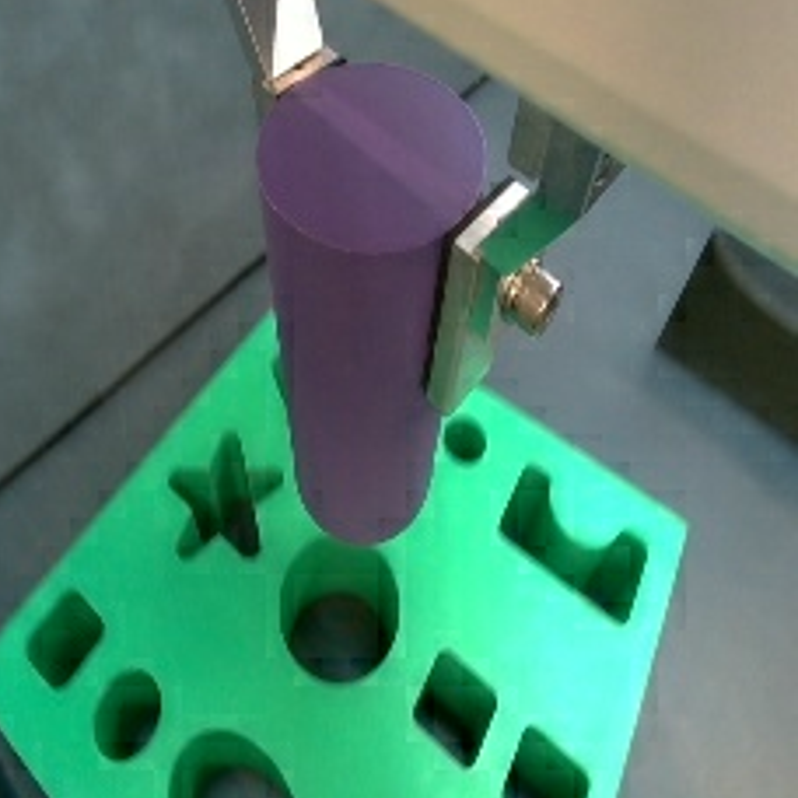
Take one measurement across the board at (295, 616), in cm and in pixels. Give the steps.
Real size ≈ 24.9 cm
Opposite edges: (67, 554), (638, 709)
Size in the image = √((638 - 67)² + (709 - 554)²) = 592 px
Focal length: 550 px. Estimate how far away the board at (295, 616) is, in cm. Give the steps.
Depth = focal length · real size / size in the image = 550 · 24.9 / 592 = 23.1 cm
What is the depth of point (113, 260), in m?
0.35
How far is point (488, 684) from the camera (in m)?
0.22
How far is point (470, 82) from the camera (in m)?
0.54
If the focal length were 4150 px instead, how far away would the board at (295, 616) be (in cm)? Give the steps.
Depth = focal length · real size / size in the image = 4150 · 24.9 / 592 = 174.6 cm
